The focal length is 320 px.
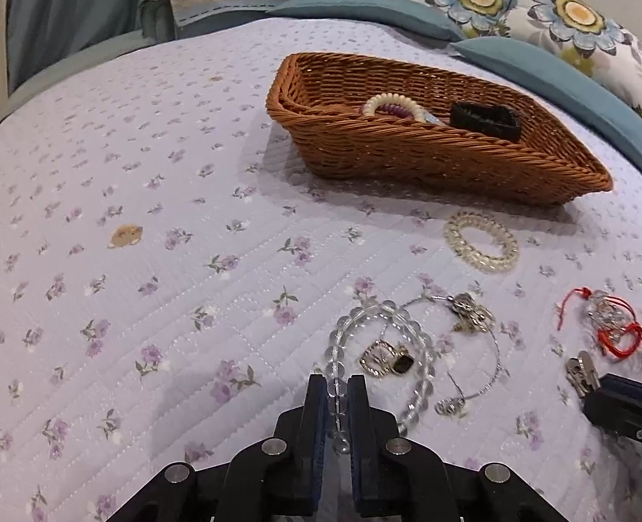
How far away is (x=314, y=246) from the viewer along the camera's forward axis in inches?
6.71

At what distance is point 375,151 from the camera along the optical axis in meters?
0.191

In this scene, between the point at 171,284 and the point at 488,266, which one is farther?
the point at 488,266

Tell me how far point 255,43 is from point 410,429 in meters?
0.742

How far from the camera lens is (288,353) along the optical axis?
12.7 centimetres

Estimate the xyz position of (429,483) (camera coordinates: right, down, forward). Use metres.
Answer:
(0.025, 0.051, 0.056)

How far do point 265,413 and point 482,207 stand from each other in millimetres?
210

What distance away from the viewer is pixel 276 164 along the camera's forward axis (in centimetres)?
22.5

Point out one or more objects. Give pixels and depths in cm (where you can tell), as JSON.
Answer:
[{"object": "black clip", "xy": [485, 120], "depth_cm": 23.8}, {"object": "pearl bracelet", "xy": [392, 100]}, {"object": "brown wicker basket", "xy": [449, 167], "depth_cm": 20.1}, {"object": "clear bead bracelet", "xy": [387, 314]}, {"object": "gold ring", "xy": [387, 357]}]

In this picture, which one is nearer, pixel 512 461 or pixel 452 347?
pixel 512 461

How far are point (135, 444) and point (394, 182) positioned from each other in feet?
0.736

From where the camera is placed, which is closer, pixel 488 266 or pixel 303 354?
pixel 303 354

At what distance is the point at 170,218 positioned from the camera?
0.177 meters

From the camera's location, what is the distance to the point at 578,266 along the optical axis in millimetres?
186

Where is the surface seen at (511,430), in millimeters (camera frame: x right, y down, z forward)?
(84, 72, 105)

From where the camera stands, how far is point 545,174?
182 mm

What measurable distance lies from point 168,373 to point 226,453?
0.135 ft

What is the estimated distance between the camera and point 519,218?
0.714ft
